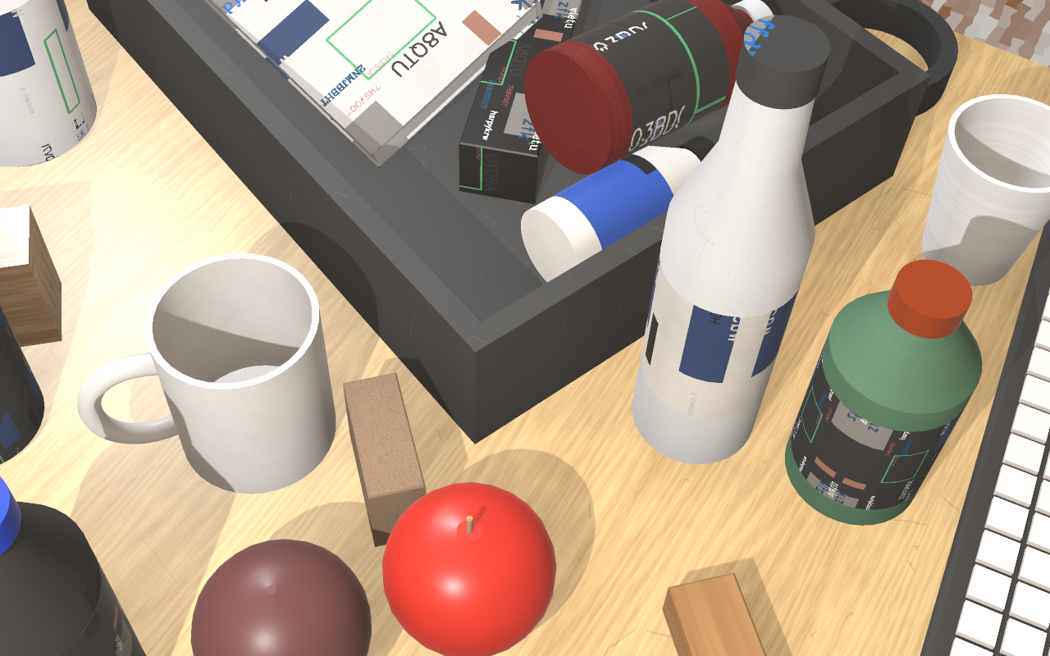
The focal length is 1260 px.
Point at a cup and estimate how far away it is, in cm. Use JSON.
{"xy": [981, 205], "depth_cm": 62.1}
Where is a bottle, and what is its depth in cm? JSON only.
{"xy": [733, 255], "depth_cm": 48.6}
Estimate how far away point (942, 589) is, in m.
0.554
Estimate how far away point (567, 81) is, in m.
0.624
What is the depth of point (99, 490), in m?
0.581
